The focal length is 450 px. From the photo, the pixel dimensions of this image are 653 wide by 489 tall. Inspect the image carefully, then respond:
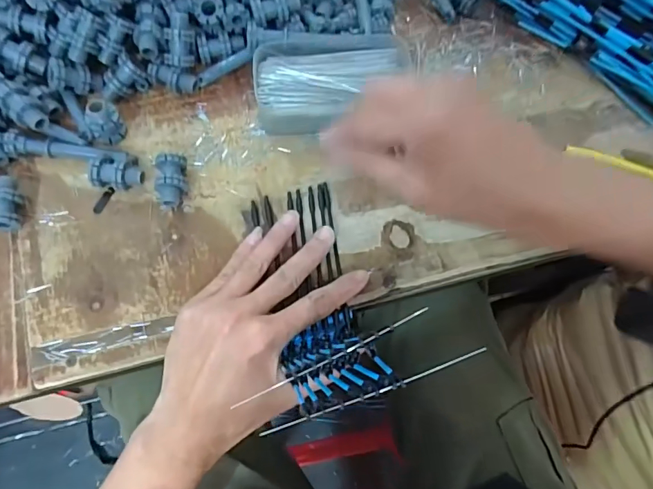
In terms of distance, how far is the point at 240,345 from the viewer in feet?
0.891

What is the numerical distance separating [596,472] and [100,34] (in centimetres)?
101.0

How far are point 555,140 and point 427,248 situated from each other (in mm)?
147

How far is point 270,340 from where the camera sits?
0.899 feet

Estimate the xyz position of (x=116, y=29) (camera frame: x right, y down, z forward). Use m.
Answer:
(-0.163, -0.167, 0.337)

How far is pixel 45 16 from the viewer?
1.081 ft

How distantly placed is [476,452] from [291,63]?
365 millimetres

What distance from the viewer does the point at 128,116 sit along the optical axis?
0.355 m

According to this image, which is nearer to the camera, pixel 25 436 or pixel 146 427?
pixel 146 427

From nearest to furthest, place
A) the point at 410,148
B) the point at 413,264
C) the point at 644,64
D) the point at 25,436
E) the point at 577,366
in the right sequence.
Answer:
the point at 410,148 → the point at 413,264 → the point at 644,64 → the point at 577,366 → the point at 25,436

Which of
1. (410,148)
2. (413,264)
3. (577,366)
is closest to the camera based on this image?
(410,148)

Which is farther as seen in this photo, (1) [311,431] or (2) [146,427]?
(1) [311,431]

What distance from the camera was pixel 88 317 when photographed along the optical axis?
307 mm

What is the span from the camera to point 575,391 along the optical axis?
87.9 cm

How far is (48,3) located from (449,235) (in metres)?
0.350

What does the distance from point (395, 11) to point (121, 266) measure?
32.0 centimetres

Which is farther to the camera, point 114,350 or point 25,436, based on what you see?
point 25,436

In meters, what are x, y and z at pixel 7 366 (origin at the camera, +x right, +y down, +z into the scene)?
(-0.219, 0.084, 0.292)

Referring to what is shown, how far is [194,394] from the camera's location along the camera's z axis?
0.271 meters

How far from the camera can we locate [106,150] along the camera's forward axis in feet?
1.107

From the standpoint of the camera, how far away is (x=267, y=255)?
31.2 cm

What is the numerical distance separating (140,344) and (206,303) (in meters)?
0.063

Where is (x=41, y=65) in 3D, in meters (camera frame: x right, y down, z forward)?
(-0.224, -0.141, 0.337)
